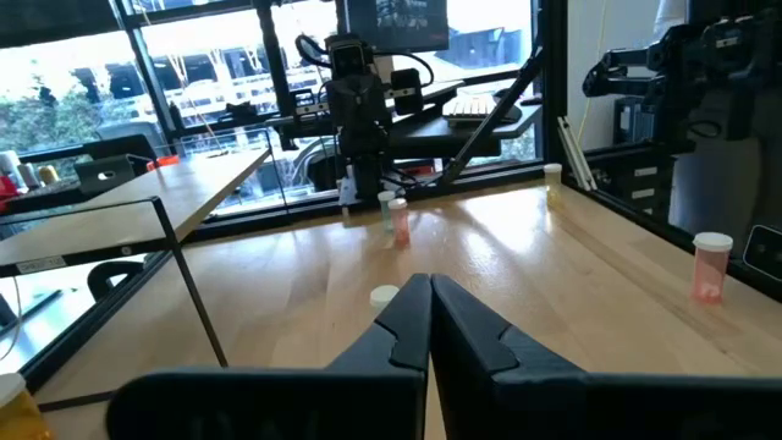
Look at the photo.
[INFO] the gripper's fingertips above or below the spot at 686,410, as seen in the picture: Above
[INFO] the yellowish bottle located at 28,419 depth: 31 centimeters
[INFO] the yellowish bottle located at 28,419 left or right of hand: Left
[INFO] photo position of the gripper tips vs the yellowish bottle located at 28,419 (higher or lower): Higher
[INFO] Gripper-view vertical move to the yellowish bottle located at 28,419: Down
